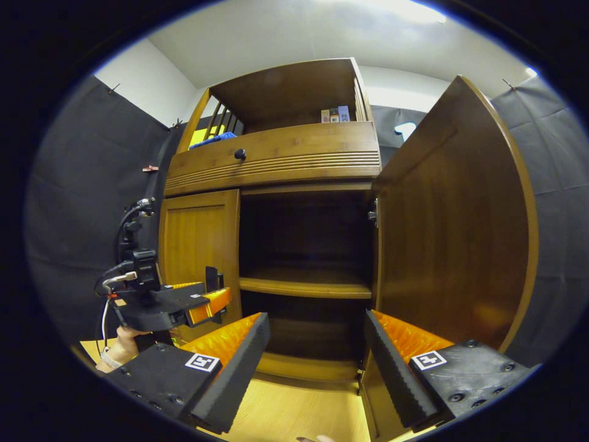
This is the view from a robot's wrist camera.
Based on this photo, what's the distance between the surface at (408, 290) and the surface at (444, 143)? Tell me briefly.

About 0.170 m, straight-line.

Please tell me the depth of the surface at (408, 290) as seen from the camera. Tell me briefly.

Close to 0.175 m.

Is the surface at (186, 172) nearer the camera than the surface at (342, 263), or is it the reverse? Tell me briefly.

That's the surface at (186, 172).

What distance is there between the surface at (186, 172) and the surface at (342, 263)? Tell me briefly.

Around 0.576 m, point to point.

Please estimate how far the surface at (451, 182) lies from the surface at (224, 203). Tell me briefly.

Just about 0.400 m.

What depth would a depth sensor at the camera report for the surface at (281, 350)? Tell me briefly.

Around 0.478 m.

